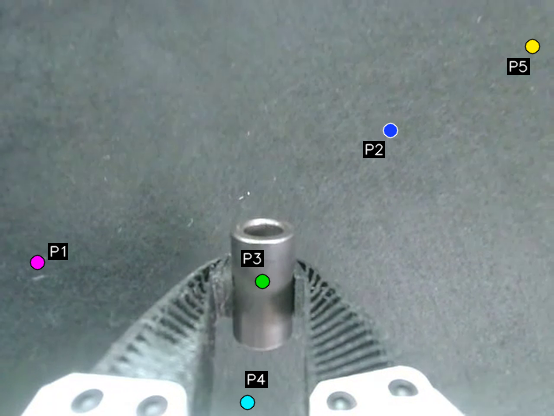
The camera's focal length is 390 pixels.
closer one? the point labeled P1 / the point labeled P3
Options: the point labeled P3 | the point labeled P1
the point labeled P3
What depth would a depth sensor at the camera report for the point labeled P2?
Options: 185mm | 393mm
185mm
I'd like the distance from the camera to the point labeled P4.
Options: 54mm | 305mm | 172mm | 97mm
172mm
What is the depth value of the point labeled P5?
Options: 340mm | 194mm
194mm
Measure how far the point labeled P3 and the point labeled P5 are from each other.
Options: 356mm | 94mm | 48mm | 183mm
183mm
